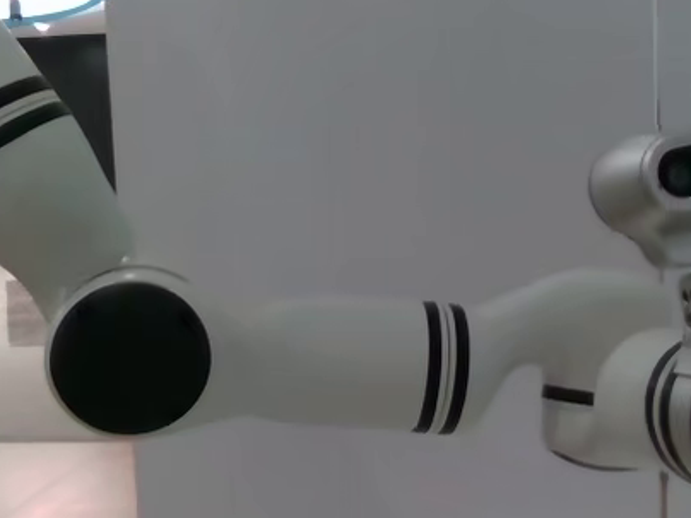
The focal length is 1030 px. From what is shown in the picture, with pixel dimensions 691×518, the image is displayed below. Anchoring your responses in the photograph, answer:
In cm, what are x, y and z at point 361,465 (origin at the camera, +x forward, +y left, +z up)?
(71.8, -1.2, -14.1)

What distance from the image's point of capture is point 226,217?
28.18 inches

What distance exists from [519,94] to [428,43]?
68 mm

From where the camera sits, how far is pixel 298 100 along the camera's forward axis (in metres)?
0.69

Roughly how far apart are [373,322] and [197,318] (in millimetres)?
82

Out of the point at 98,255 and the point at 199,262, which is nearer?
the point at 98,255

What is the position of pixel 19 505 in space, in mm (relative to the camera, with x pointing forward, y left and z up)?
(3351, 996, -755)

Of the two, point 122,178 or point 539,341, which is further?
point 122,178

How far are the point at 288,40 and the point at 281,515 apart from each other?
327 millimetres

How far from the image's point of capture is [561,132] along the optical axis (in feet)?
2.16

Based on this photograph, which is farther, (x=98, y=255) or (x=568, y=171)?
(x=568, y=171)

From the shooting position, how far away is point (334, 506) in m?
0.73

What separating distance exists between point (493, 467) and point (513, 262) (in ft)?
0.46

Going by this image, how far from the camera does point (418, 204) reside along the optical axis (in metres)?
0.69

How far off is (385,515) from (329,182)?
0.23 m

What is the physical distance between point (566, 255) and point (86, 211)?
0.34 metres

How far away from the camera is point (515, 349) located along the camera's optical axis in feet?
1.55

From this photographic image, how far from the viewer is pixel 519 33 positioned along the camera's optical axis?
0.66 m

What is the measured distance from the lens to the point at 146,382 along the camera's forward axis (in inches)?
16.64

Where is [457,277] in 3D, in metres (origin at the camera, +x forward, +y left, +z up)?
(0.687, -0.075, -0.013)

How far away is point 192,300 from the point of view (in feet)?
1.40
